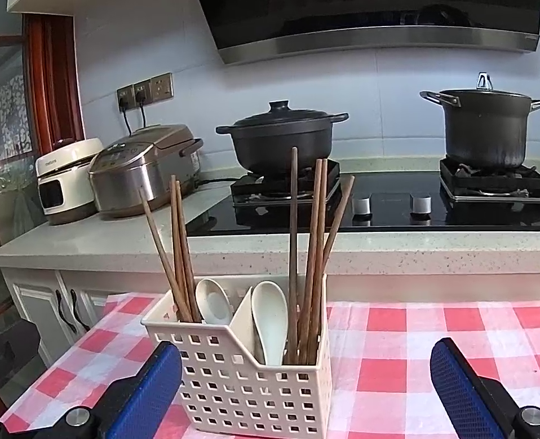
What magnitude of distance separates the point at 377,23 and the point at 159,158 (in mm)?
669

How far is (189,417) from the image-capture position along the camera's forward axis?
310 mm

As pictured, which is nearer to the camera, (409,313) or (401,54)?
(409,313)

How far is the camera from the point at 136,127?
4.041 ft

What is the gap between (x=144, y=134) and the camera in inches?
36.05

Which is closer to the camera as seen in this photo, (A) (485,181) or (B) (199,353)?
(B) (199,353)

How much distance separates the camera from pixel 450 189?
2.134ft

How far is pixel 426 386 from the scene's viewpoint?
12.71 inches

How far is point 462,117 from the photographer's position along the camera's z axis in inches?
23.68

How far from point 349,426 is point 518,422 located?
285mm

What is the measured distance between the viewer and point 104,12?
1113 mm

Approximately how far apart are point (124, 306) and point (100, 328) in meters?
0.076

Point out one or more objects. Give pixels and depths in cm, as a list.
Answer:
- white perforated utensil caddy [252,381]: 26.8 cm

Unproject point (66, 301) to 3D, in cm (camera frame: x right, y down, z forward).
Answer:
(-53.3, 19.4, 77.4)

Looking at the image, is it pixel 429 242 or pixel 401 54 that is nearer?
pixel 429 242

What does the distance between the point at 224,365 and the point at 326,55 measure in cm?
94.1

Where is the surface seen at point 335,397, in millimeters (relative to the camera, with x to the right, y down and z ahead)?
(68, 194, 340)

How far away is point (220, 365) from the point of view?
0.884 feet
